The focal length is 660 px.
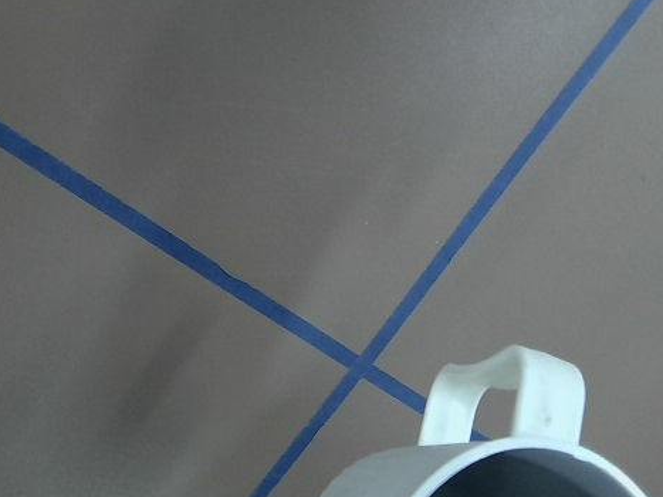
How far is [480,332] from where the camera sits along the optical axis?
390 millimetres

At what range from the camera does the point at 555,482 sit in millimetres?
202

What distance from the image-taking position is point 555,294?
1.295 ft

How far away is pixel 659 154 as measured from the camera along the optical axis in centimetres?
38.3

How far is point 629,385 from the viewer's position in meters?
0.43

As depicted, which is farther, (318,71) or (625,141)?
(625,141)

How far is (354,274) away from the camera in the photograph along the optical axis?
1.185 ft

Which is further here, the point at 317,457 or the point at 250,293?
the point at 317,457

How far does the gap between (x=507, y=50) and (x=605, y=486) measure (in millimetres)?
234

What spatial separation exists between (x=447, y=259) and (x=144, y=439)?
0.20 metres

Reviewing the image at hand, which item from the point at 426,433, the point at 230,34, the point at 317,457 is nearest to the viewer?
the point at 426,433

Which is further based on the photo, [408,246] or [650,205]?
[650,205]

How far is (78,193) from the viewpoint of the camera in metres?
0.32

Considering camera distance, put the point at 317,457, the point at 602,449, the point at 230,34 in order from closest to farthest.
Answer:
the point at 230,34 < the point at 317,457 < the point at 602,449

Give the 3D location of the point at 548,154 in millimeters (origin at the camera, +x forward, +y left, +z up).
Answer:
(367, -120, 52)

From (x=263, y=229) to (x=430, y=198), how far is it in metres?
0.09

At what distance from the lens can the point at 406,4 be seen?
0.33 m

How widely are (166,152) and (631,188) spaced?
263 mm

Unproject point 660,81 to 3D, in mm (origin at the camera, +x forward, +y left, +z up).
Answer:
(370, -184, 93)

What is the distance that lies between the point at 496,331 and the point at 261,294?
144 mm

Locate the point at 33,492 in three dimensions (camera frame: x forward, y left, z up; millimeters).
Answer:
(354, 161, -132)

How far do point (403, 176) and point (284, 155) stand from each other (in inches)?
2.56

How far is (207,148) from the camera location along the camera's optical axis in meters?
0.33
